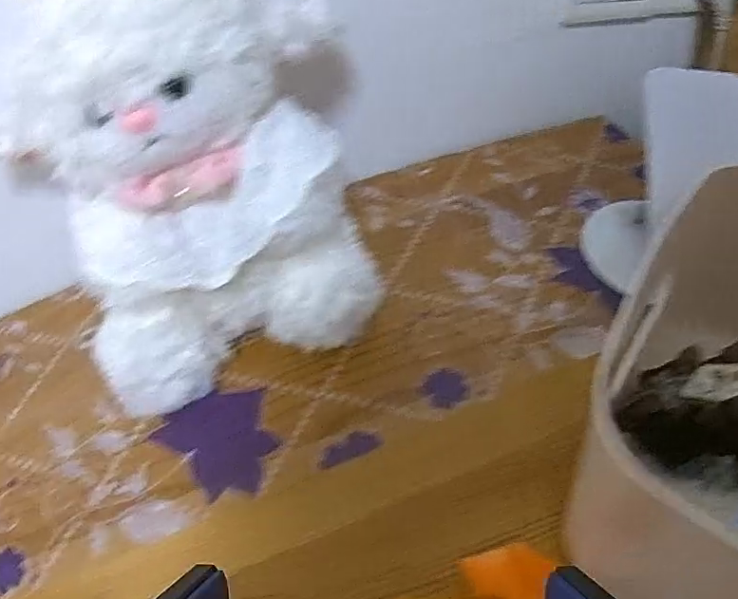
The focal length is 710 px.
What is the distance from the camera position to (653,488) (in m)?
0.20

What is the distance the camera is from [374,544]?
1.015 feet

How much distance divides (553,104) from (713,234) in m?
0.23

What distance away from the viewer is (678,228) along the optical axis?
28.6 cm

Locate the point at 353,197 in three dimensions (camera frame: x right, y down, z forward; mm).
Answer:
(-10, -68, 474)

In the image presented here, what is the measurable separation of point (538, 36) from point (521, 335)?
22.3cm

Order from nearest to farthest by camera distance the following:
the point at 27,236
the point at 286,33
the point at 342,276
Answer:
the point at 286,33
the point at 342,276
the point at 27,236

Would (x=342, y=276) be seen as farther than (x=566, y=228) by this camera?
No

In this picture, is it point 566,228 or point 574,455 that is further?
point 566,228

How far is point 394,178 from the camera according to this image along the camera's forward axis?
48.6 cm

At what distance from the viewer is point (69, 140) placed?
0.919 ft

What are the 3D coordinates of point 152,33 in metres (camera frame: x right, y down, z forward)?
(-0.085, -0.108, 0.260)

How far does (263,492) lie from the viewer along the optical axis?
330 mm

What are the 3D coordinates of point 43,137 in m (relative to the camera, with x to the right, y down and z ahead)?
(-0.140, -0.075, 0.282)

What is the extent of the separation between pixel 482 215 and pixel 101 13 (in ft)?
0.91

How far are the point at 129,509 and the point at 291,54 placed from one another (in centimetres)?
23.1

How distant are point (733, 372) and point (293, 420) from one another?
0.21 meters

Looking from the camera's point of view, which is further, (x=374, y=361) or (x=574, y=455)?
(x=374, y=361)

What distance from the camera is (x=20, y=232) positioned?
0.40m

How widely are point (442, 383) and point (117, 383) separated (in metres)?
0.17

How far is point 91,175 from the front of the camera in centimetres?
29.1

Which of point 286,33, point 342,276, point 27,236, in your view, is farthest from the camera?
point 27,236

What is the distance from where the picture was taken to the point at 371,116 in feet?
1.50
